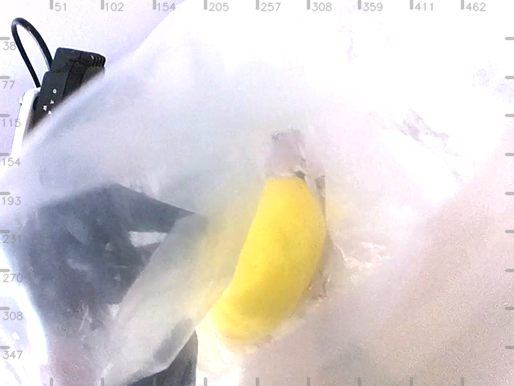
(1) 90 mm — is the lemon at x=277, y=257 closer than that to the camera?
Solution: no
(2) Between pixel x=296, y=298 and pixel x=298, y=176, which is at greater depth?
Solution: pixel x=298, y=176
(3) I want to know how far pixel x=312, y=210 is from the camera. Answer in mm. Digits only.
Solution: 147
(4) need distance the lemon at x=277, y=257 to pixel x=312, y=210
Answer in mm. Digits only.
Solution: 32
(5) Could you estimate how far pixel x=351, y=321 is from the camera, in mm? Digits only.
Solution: 125
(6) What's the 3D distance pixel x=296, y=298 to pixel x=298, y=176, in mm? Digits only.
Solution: 71
